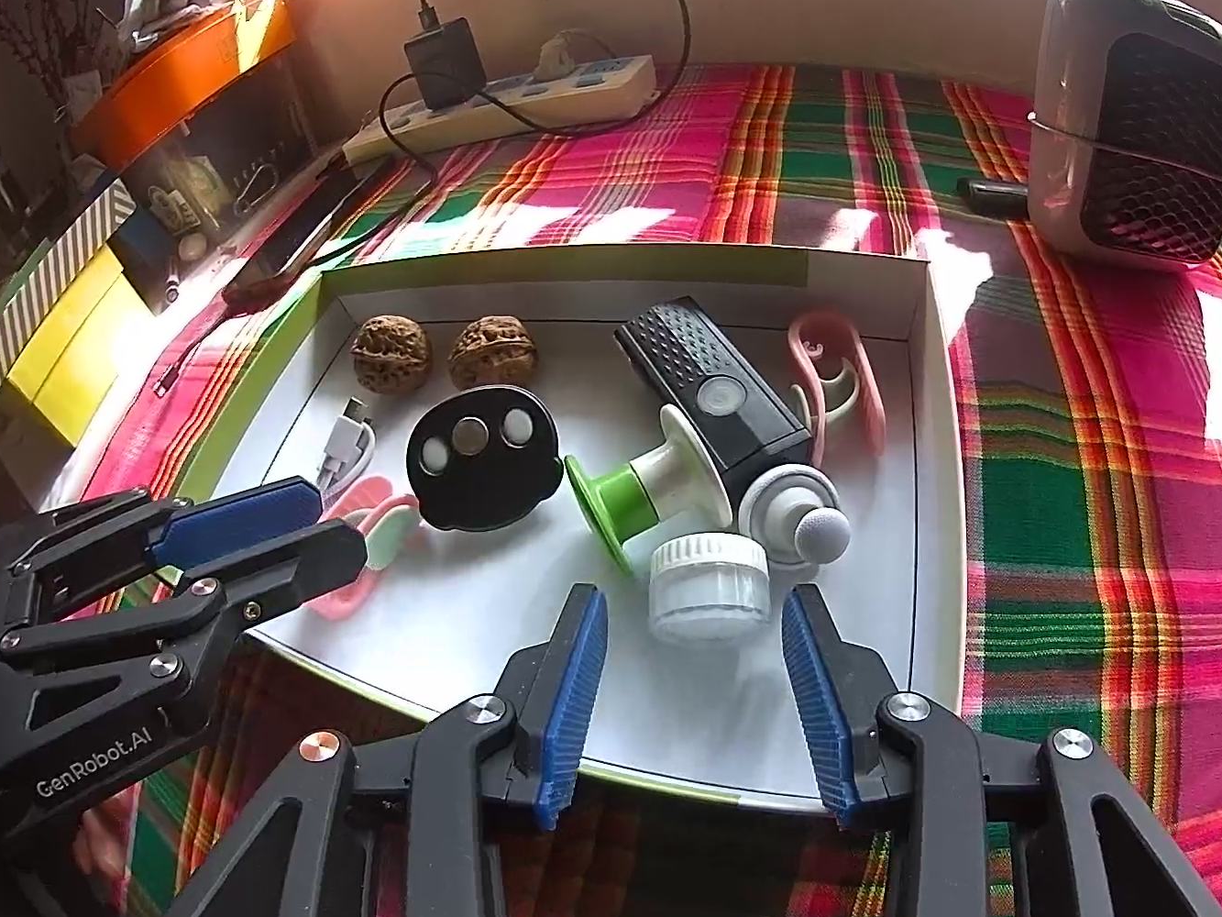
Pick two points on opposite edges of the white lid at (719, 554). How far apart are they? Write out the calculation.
True span ≈ 2.5 cm
Edge pixels: (652, 555), (764, 554)
Apparent span = √((764 − 652)² + (555 − 554)²) = 112 px
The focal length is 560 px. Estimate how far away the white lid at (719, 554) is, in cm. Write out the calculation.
Depth = focal length × true span / apparent span = 560 × 2.5 / 112 = 12.5 cm
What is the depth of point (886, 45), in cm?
32.9
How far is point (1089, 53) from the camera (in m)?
0.12
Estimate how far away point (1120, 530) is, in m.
0.13
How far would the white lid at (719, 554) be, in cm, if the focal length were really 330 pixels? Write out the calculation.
Depth = focal length × true span / apparent span = 330 × 2.5 / 112 = 7.4 cm
